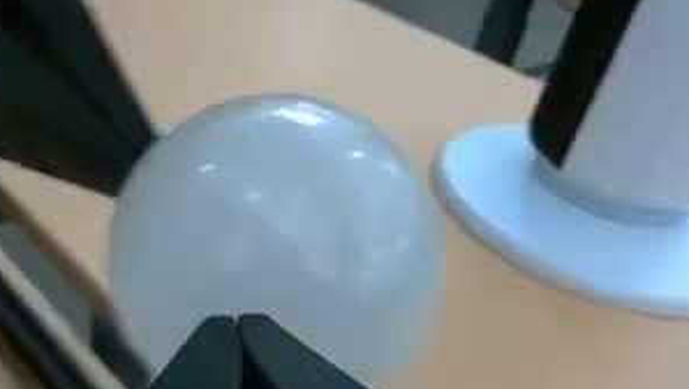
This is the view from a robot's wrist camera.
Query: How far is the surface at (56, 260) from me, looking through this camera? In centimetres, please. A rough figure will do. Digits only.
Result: 53
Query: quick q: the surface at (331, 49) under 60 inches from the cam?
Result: yes
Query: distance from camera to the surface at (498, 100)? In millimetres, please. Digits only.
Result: 984
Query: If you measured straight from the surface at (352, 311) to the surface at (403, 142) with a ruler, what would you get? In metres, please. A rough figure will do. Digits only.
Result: 0.70
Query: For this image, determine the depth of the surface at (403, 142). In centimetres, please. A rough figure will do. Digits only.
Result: 83
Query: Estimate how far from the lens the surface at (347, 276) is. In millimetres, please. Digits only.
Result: 131
